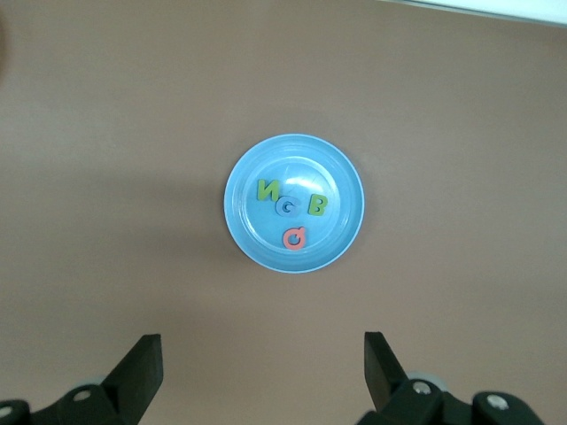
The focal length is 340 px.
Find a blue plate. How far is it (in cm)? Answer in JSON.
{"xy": [294, 195], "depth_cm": 50.2}
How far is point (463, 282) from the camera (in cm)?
51.3
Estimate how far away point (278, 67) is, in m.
0.488
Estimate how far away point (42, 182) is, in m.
0.511
